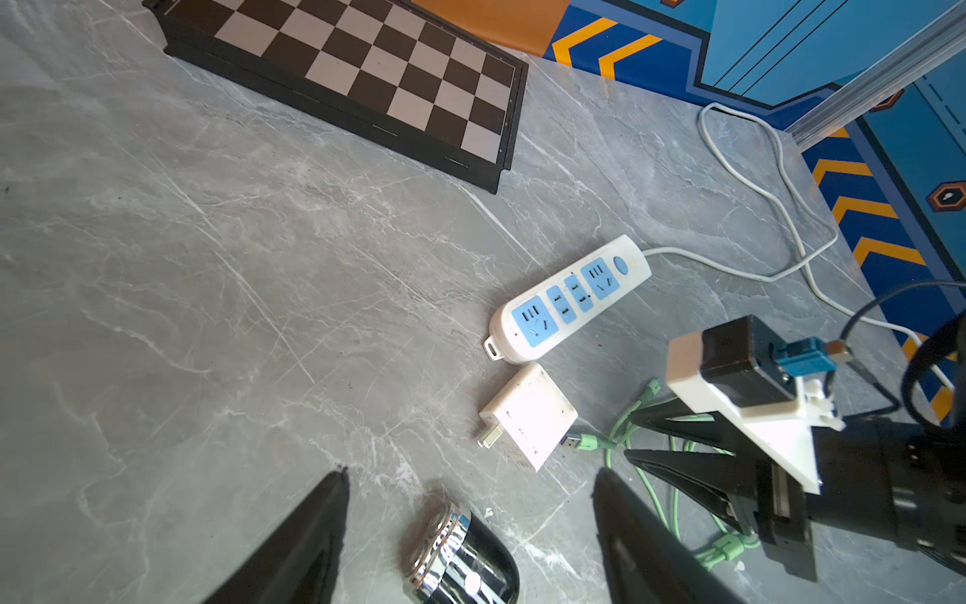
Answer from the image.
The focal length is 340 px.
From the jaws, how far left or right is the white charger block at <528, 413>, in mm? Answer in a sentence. The arm's lateral step to align the jaws with the white charger block at <528, 413> is 42 mm right.
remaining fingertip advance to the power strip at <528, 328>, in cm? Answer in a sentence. For the fingertips to be even with the power strip at <528, 328>, the arm must advance 17.9 cm.
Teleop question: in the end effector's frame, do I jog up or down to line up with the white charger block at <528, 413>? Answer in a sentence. In the gripper's frame, the vertical direction toward the white charger block at <528, 413> is down.
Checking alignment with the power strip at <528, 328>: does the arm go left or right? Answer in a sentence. To center on the power strip at <528, 328>, the arm must translate right.
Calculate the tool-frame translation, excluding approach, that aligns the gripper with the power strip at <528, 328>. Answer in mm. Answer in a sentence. To line the gripper up with the power strip at <528, 328> in its own frame, it should move 47 mm right and 62 mm down.
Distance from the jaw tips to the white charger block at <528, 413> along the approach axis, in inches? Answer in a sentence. Measured along the approach axis, the fingertips are short of the white charger block at <528, 413> by 5.0 in.
